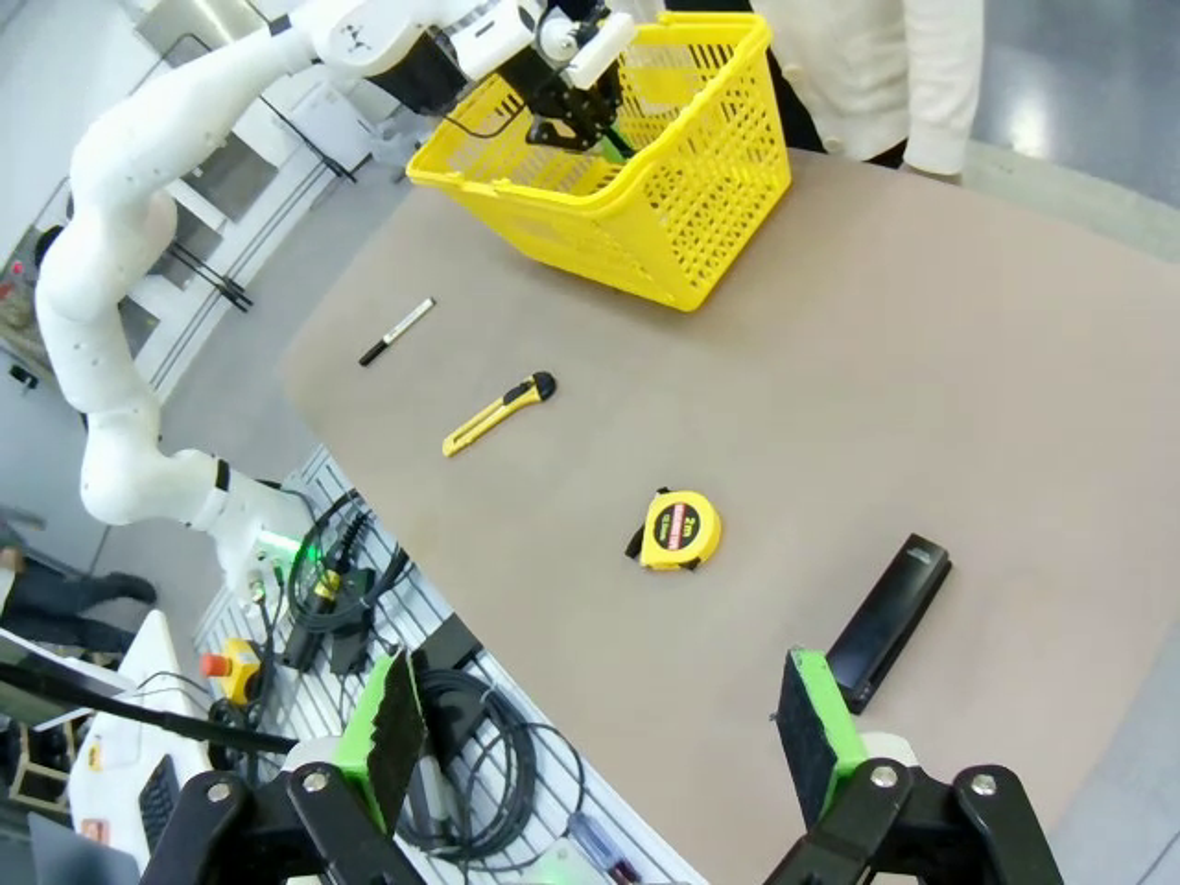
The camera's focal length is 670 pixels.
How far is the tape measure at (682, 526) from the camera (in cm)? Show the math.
True span ≈ 6.3 cm
Opposite edges: (661, 568), (699, 495)
Span in the image = √((699 − 661)² + (568 − 495)²) = 82 px
Distance = focal length × true span ÷ span in the image = 670 × 6.3 ÷ 82 = 51.5 cm
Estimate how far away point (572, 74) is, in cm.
48.1
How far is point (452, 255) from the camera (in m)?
0.906
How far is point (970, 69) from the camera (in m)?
0.501
